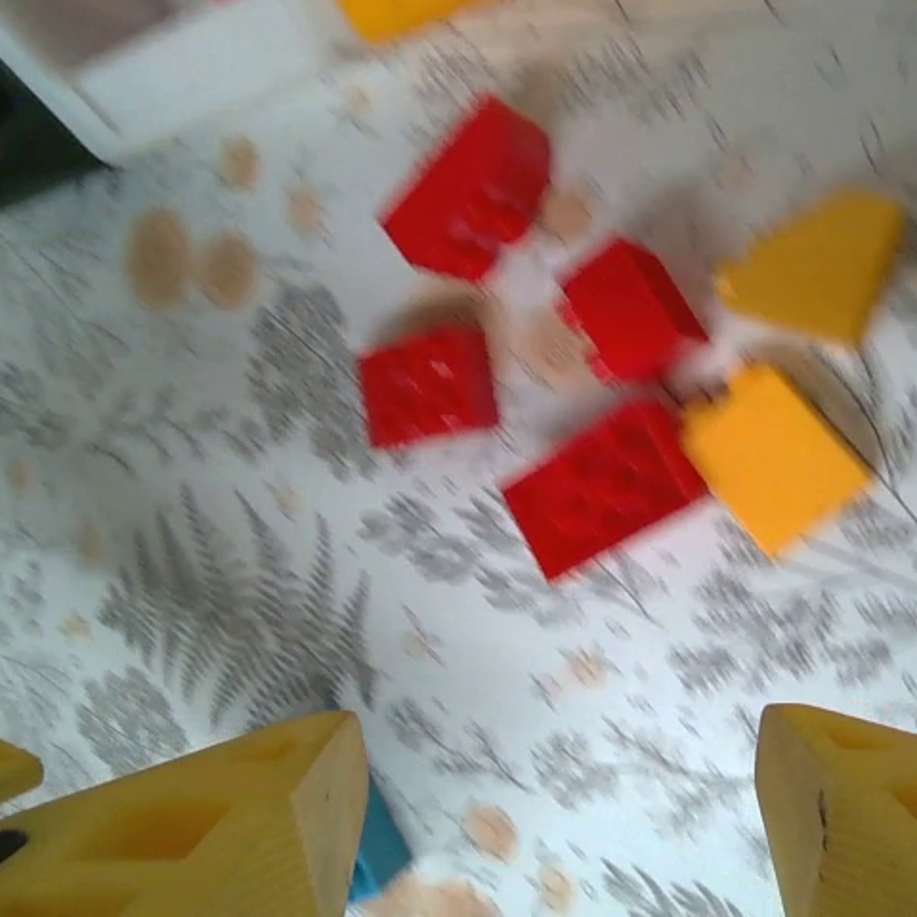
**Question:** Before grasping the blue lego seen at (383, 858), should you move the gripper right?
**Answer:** No

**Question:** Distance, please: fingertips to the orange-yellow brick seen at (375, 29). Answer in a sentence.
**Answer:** Distance from the claw tips to the orange-yellow brick seen at (375, 29) is estimated at 8 inches.

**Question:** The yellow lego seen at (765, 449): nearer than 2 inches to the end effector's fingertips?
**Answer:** No

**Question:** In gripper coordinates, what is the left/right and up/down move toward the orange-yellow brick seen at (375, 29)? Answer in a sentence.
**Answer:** In the tool frame, pointing the fingers straight at the orange-yellow brick seen at (375, 29) calls for a shift of 2 inches left and 4 inches up.

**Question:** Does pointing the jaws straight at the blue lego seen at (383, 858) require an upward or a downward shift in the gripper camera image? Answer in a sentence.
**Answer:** The gripper, to aim squarely at the blue lego seen at (383, 858), must move in the image down.

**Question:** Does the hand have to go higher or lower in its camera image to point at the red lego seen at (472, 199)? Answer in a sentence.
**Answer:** In this camera frame, the fingers aim at the red lego seen at (472, 199) once they move up.

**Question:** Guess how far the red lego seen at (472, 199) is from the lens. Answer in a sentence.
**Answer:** The estimated depth of the red lego seen at (472, 199) from the camera is 8 inches.

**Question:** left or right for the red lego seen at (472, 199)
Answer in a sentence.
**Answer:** For alignment with the red lego seen at (472, 199), the direction of travel is left.

